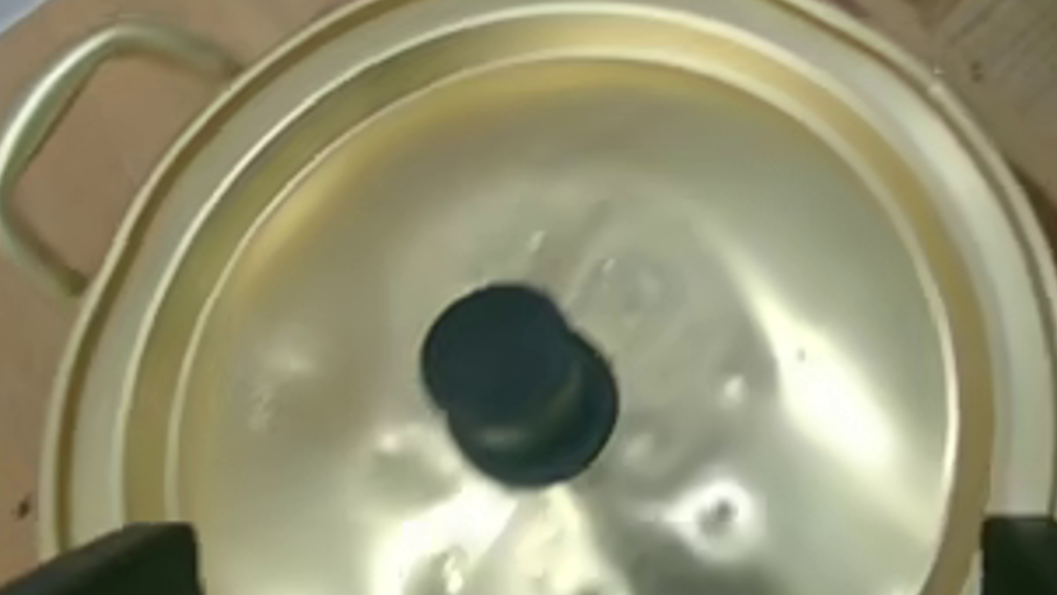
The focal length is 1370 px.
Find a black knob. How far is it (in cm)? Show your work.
Position in the image: (519, 383)
Endpoints: (447, 308), (586, 465)
Apparent size = √((586 - 447)² + (465 - 308)²) = 210 px
Real size ≈ 3.3 cm
Distance = focal length × real size / apparent size = 1370 × 3.3 / 210 = 21.5 cm
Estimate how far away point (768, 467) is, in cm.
21.4
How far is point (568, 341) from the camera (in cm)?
20.0
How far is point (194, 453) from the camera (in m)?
0.231
